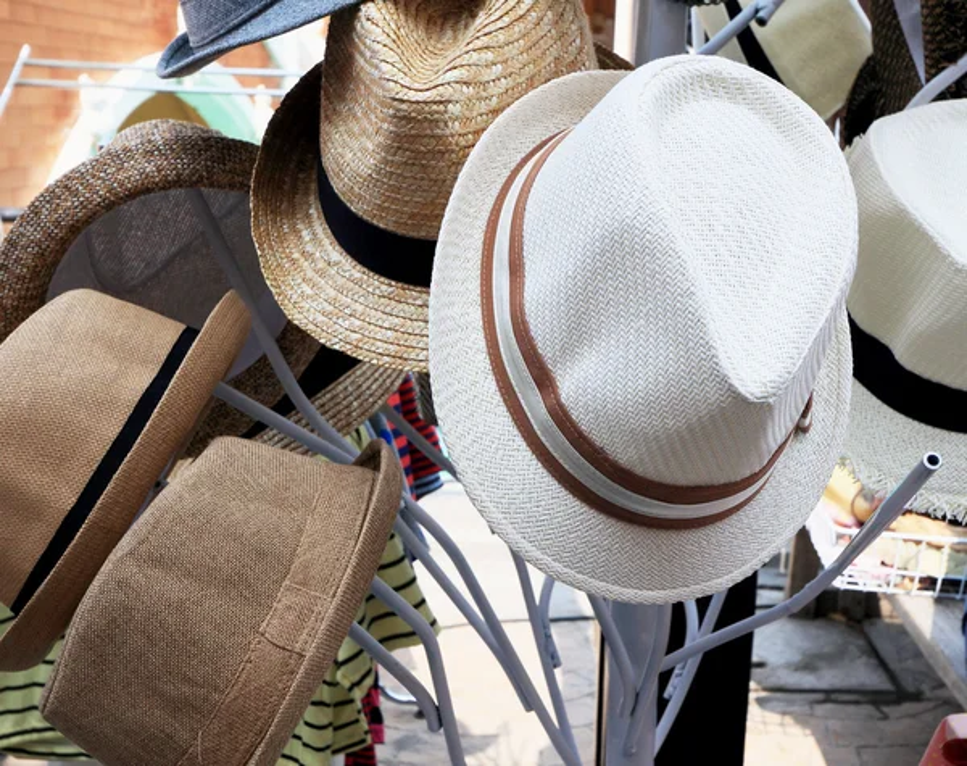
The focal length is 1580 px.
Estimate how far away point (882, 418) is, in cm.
93.3
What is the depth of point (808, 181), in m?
0.76
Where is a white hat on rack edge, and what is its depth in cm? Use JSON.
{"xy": [648, 323], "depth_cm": 72.0}
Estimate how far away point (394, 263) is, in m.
0.88
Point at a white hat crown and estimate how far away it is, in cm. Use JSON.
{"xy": [688, 270], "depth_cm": 70.8}
